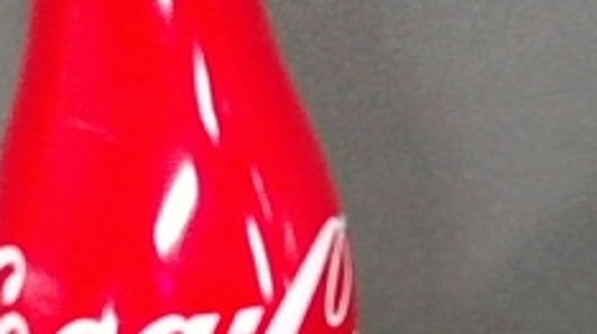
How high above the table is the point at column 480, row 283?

It's 0.0 cm up.

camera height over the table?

The camera is at 16.2 cm.

